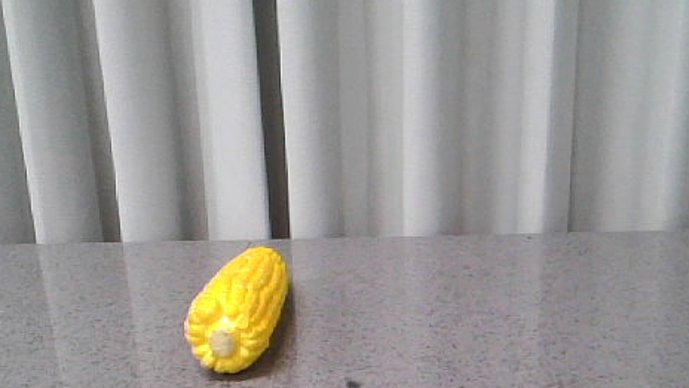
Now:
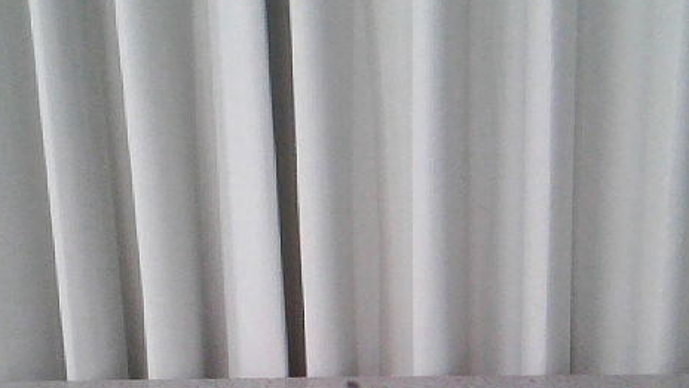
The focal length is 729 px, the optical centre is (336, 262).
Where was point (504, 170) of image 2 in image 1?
[504, 4]
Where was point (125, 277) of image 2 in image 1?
[92, 133]
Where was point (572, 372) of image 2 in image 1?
[571, 228]
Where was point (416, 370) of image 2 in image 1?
[406, 229]
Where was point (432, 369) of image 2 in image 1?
[423, 228]
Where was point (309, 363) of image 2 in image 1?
[292, 224]
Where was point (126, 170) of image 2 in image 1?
[89, 10]
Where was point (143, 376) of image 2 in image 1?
[116, 242]
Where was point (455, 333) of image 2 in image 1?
[447, 189]
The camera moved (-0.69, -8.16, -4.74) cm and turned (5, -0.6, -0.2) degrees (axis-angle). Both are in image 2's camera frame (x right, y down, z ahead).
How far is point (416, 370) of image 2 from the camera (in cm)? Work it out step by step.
Match in image 1: (406, 229)
Lens distortion: small
With the camera's turn undone = (406, 229) rotated by (-5, 0.6, 0.2) degrees = (414, 293)
Shift in y = 293 − 370 = -77 px
Pixels from centre = 293 − 262 = 31 px
Depth = (focal length × move down − pixels from centre × move ahead) ÷ shift = (729 × (-8.16) − 31 × (-4.74)) ÷ (-77) = (-5948.64 − (-146.94)) ÷ (-77) = -5801.7 ÷ (-77) = 75.3 cm
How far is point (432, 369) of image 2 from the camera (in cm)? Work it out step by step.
Match in image 1: (423, 228)
Lens distortion: small
With the camera's turn undone = (423, 228) rotated by (-5, 0.6, 0.2) degrees = (431, 292)
Shift in y = 292 − 369 = -77 px
Pixels from centre = 292 − 262 = 30 px
Depth = (focal length × move down − pixels from centre × move ahead) ÷ shift = (729 × (-8.16) − 30 × (-4.74)) ÷ (-77) = (-5948.64 − (-142.2)) ÷ (-77) = -5806.44 ÷ (-77) = 75.4 cm
